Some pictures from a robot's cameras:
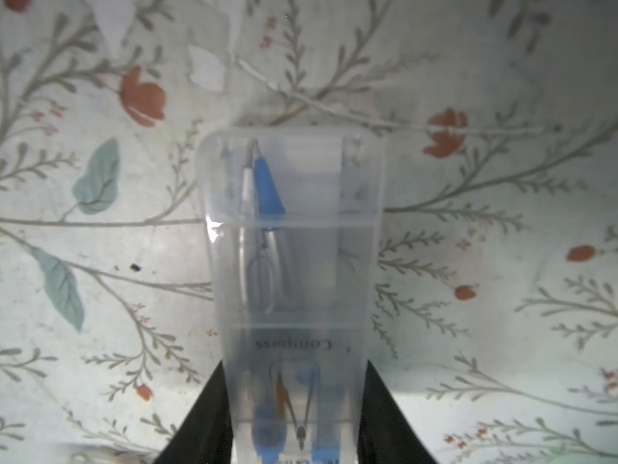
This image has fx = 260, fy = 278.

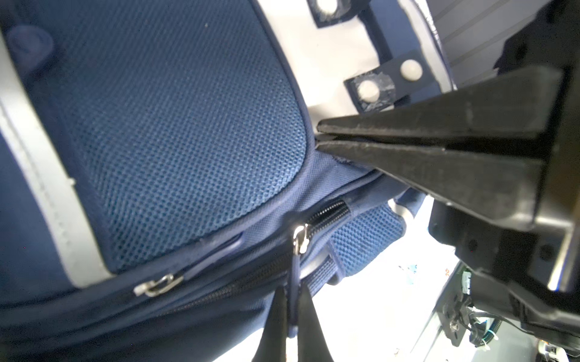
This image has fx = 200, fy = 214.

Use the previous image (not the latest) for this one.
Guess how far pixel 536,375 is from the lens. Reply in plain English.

That's 105 mm.

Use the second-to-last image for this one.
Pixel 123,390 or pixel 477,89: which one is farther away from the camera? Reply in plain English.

It's pixel 123,390.

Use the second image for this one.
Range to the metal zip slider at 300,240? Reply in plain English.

It's roughly 104 mm from the lens.

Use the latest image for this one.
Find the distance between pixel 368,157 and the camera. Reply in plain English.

Estimated at 93 mm.

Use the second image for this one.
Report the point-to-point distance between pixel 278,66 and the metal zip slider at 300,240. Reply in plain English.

Close to 85 mm.

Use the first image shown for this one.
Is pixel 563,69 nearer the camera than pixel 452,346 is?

yes

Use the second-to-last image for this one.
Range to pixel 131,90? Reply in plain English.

Pixel 131,90 sits about 66 mm away.

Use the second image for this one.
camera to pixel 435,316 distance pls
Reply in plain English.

Roughly 316 mm from the viewpoint.

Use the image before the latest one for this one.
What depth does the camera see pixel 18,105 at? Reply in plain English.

66 mm, roughly.

